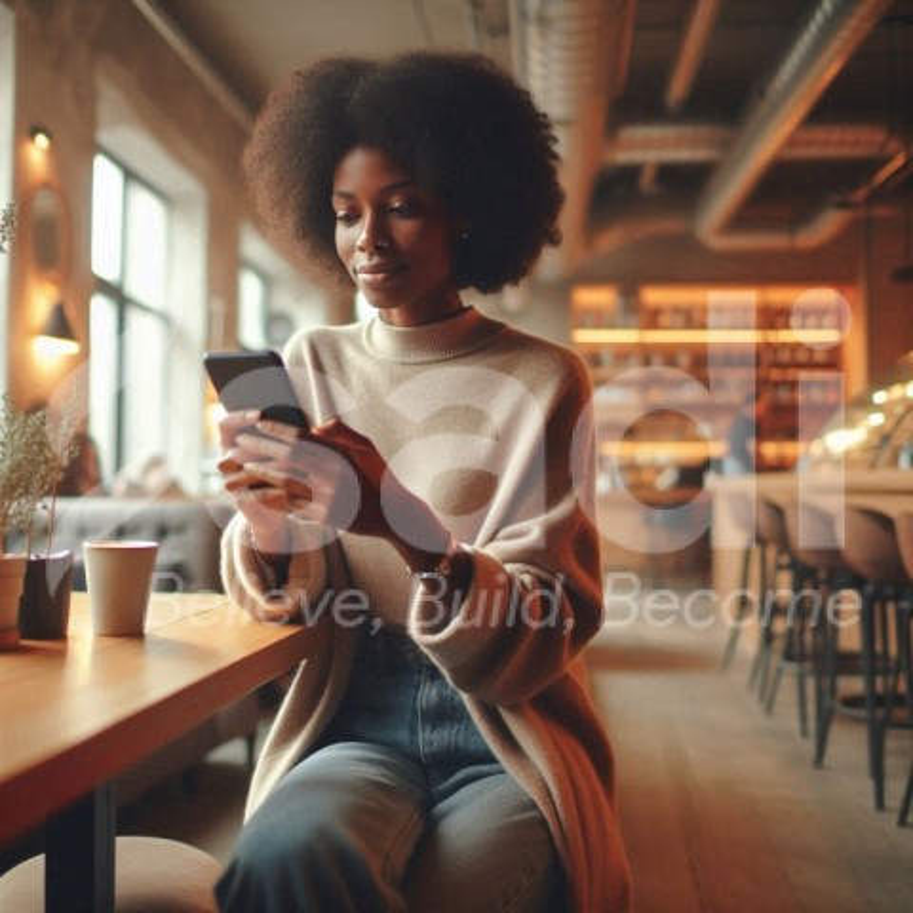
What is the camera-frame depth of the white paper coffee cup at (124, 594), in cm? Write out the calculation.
Edge pixels: (120, 540), (120, 637)
Actual size across the line of sight: about 10.7 cm
Size in the image = 637 - 540 = 97 px
Focal length: about 1050 px
Distance = focal length * actual size / size in the image = 1050 * 10.7 / 97 = 115.8 cm
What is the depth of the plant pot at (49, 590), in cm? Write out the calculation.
Edge pixels: (51, 553), (41, 640)
Actual size across the line of sight: about 9.5 cm
Size in the image = sqrt((51 - 41)^2 + (640 - 553)^2) = 88 px
Distance = focal length * actual size / size in the image = 1050 * 9.5 / 88 = 113.4 cm
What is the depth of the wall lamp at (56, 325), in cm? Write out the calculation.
Edge pixels: (56, 301), (56, 357)
Actual size across the line of sight: about 26.3 cm
Size in the image = 357 - 301 = 56 px
Distance = focal length * actual size / size in the image = 1050 * 26.3 / 56 = 493.1 cm
